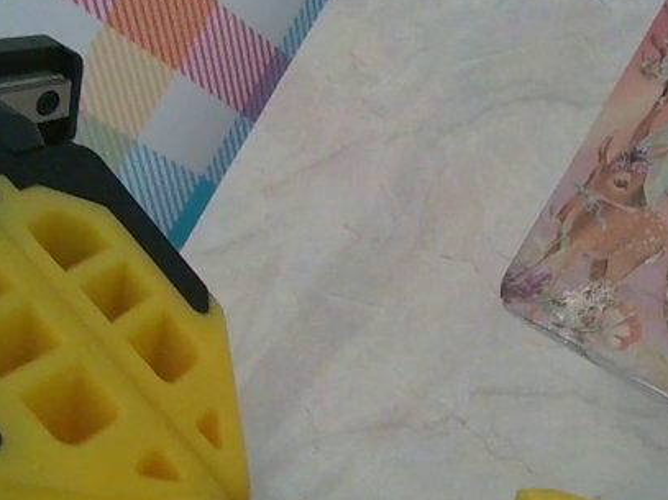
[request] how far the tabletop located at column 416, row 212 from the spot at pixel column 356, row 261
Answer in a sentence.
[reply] I get 0.060 metres.
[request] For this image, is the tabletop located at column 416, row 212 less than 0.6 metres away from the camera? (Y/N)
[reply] Y
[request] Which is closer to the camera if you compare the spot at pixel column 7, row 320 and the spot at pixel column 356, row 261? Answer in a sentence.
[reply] The spot at pixel column 7, row 320 is nearer.
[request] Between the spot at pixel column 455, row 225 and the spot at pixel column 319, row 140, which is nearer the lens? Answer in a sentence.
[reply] It's the spot at pixel column 455, row 225.
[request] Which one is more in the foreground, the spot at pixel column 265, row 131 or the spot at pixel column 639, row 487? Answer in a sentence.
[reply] It's the spot at pixel column 639, row 487.
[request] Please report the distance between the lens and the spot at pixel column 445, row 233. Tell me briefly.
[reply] 0.435 metres from the camera.
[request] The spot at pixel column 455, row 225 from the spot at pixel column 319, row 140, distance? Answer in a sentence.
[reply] The distance is about 0.208 metres.
